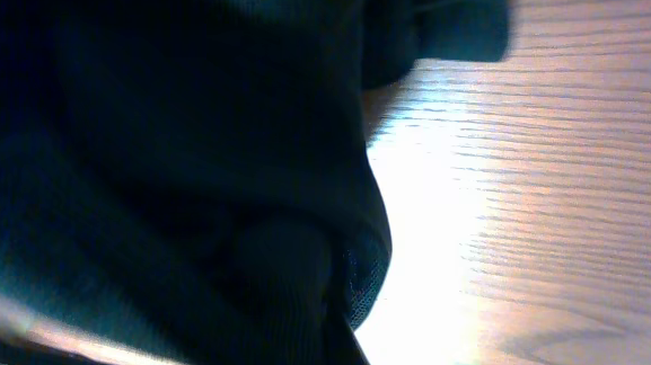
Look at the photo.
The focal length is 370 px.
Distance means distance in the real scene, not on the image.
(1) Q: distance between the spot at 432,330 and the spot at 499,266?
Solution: 7.2 centimeters.
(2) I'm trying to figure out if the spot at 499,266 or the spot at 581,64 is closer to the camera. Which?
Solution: The spot at 581,64.
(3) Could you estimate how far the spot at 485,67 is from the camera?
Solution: 12.6 centimeters.
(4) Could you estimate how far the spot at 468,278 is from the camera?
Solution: 19.4 centimeters.
